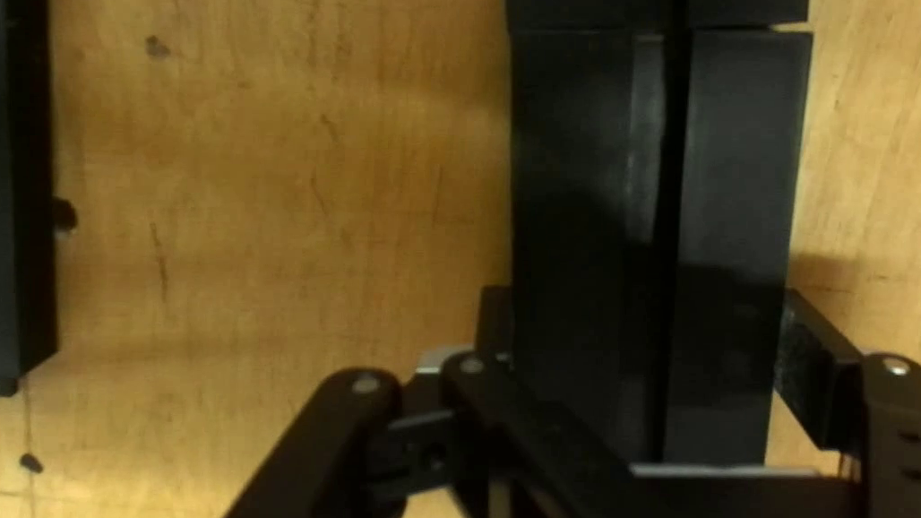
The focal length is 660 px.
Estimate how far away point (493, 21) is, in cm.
15.0
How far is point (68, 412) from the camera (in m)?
0.173
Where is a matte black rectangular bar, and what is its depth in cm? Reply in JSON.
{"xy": [750, 64], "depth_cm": 13.5}
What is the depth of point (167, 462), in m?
0.177
